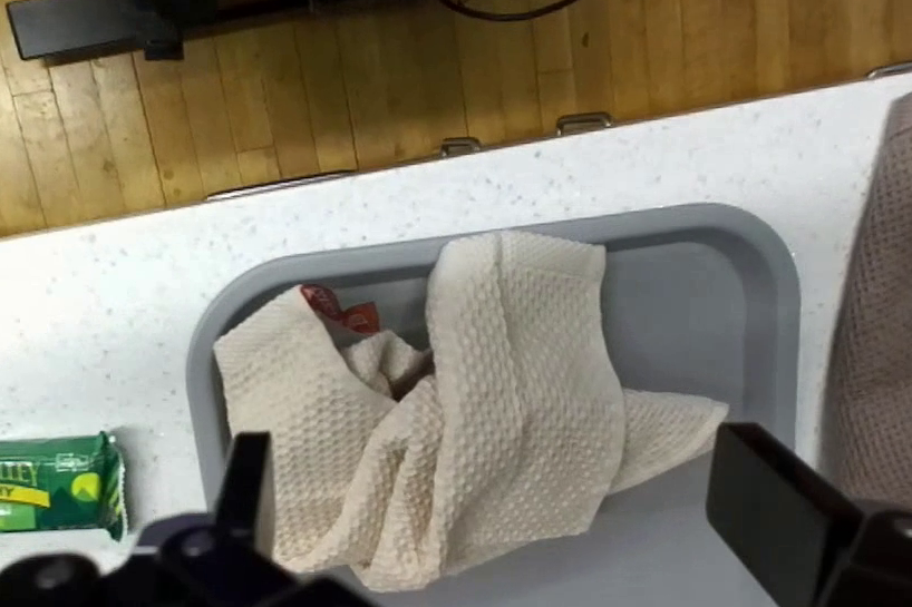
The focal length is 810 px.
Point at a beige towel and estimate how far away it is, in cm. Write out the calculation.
Pixel: (428, 481)
Edges: (430, 277), (521, 544)
Size in pixels = sqrt((521 - 430)^2 + (544 - 277)^2) = 282 px
Physical size: about 13.2 cm
Distance = focal length * physical size / size in pixels = 810 * 13.2 / 282 = 37.9 cm
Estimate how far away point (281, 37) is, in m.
1.193
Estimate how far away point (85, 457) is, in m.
0.375
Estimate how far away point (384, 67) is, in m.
1.223
